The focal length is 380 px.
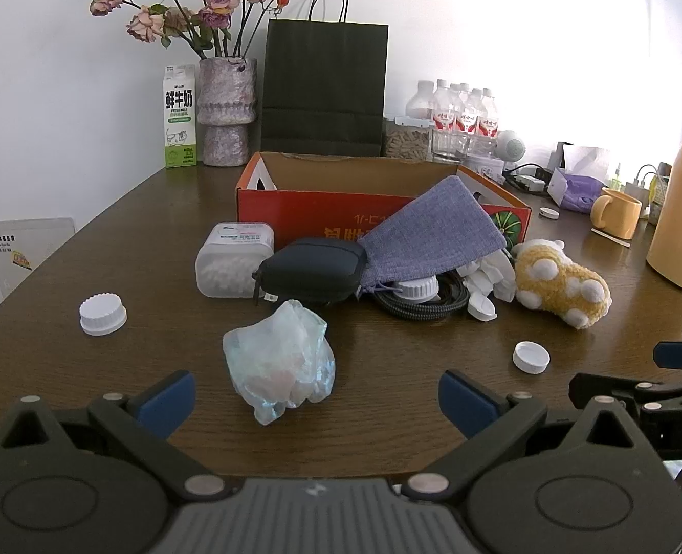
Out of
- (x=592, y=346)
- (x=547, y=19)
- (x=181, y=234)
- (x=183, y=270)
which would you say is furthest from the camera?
(x=547, y=19)

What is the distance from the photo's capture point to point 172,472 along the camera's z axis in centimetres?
5.9

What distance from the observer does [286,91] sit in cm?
72.7

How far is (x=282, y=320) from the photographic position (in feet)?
0.676

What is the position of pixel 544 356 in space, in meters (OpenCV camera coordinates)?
(0.162, 0.062, 0.267)

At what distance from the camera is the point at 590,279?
29.9cm

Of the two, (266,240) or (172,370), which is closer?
(172,370)

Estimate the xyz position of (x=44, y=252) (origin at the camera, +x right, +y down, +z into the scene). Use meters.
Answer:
(-0.930, -0.078, 0.936)

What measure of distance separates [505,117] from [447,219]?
2.385 ft

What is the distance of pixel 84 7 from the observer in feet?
2.088

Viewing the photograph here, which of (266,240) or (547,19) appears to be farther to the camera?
(547,19)

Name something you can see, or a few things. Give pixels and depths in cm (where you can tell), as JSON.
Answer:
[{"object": "crumpled clear plastic bag", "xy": [281, 364]}, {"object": "white lid", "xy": [102, 314], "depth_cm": 25.9}, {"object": "coiled black cable", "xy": [430, 308]}, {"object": "black paper bag", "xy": [324, 90], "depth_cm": 73.2}, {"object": "purple cloth pouch", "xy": [439, 239], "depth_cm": 34.9}, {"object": "open red cardboard box", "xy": [372, 203], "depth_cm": 38.7}]

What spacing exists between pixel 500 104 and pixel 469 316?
784 mm

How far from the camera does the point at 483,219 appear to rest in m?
0.330

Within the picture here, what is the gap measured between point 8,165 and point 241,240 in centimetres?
107.3

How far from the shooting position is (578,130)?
89.9 cm

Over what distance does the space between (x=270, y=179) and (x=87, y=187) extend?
0.674 meters

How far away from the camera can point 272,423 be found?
0.211 meters
